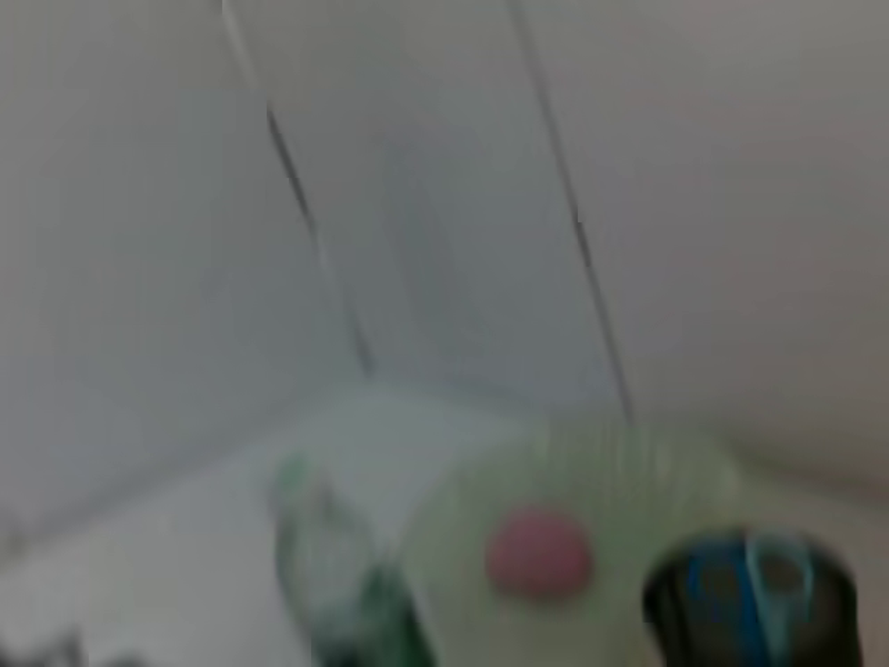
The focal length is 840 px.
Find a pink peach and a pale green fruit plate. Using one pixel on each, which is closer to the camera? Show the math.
Pink peach: at (538, 552), depth: about 50.3 cm
Pale green fruit plate: at (654, 467), depth: about 57.4 cm
Compare the depths: 50.3 < 57.4
Answer: pink peach
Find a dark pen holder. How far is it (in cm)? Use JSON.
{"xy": [692, 637], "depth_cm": 33.2}
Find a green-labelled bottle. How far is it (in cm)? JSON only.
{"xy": [339, 582], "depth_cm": 39.8}
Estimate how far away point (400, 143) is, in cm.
70.4
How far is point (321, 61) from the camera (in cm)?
72.8
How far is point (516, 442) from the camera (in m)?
0.611
